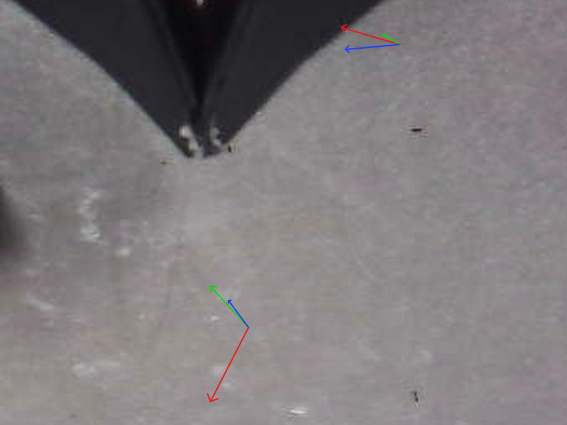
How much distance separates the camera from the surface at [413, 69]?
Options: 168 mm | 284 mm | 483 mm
284 mm

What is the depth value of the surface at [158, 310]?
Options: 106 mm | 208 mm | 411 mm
411 mm

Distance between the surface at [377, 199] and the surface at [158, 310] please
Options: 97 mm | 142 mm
142 mm

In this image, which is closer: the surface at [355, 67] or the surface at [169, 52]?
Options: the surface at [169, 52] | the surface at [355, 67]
the surface at [169, 52]

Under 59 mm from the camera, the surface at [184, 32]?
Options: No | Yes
No

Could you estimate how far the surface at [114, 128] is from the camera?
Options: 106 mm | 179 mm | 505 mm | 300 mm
300 mm

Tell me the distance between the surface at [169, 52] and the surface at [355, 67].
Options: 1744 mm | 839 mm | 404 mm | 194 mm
194 mm

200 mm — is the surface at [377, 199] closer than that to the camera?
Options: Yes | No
No

